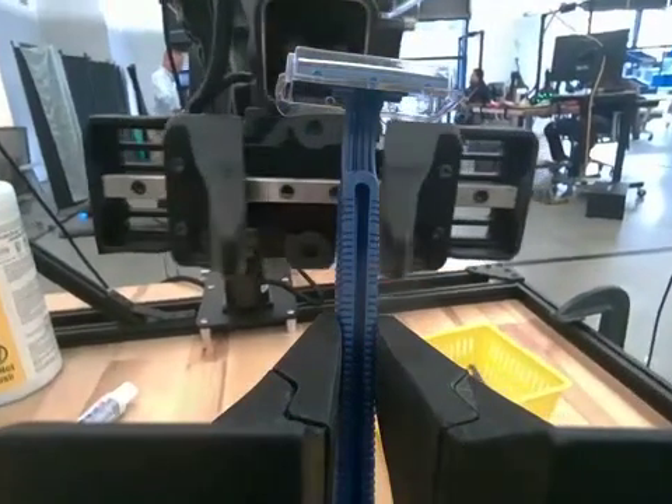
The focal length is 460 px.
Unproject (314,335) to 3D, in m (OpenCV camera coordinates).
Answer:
(-0.004, 0.017, 0.091)

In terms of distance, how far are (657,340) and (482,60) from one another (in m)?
3.734

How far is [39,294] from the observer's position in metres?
0.471

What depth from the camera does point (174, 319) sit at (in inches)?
22.14

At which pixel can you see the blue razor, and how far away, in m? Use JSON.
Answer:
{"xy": [354, 280], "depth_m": 0.102}

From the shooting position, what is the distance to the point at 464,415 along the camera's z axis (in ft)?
0.204

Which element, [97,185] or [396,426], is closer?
[396,426]

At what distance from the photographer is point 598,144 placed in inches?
189.23

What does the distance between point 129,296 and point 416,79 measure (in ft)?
2.205

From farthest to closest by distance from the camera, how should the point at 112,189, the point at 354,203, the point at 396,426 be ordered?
1. the point at 112,189
2. the point at 354,203
3. the point at 396,426

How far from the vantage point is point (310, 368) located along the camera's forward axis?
0.075 meters

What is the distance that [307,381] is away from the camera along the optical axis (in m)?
0.070

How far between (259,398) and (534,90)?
551.1 cm

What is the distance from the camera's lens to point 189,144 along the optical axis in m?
0.164

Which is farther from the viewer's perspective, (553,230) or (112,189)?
(553,230)

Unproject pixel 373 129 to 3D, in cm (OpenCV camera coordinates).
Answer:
(0.9, -2.9, 11.0)

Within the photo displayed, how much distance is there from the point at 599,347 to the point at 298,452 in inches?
21.00

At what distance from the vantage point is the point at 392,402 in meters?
0.084
